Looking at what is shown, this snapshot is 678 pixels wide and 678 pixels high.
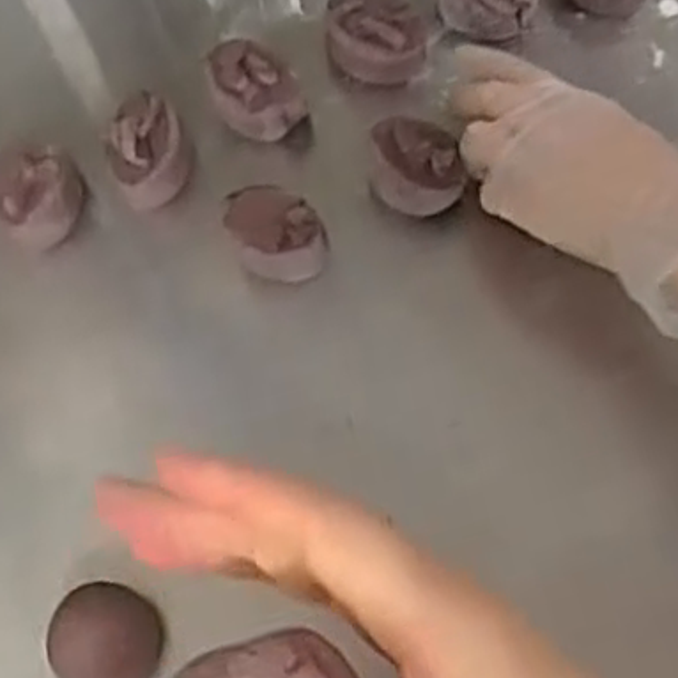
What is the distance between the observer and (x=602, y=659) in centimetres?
61.7

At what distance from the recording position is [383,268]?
63.7cm

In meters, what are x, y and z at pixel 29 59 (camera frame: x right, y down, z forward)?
(-0.238, -0.215, 0.909)

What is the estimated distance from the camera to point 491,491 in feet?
2.059

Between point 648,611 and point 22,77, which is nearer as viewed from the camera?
point 648,611

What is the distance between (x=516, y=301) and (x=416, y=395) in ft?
0.241

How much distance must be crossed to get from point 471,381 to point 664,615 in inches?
6.14

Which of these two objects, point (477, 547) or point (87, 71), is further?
point (87, 71)

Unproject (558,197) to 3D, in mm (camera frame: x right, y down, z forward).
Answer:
(101, -65, 537)

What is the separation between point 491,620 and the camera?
27.3 cm

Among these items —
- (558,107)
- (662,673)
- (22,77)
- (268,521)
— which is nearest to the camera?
(268,521)

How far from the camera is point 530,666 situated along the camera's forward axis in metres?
0.275

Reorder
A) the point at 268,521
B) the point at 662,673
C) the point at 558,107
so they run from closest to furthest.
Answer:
the point at 268,521 → the point at 558,107 → the point at 662,673

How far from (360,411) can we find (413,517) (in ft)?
0.205

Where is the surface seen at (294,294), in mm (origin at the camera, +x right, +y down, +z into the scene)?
(-24, -24, 644)

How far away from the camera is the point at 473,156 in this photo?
58.7 cm

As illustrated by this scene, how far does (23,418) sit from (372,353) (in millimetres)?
185

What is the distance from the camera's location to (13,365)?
632 millimetres

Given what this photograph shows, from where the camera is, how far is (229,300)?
65.2 cm

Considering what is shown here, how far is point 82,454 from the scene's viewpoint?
2.037ft

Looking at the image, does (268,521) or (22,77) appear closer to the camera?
(268,521)

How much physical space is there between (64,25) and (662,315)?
584 mm

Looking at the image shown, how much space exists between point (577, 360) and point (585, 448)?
1.85 inches
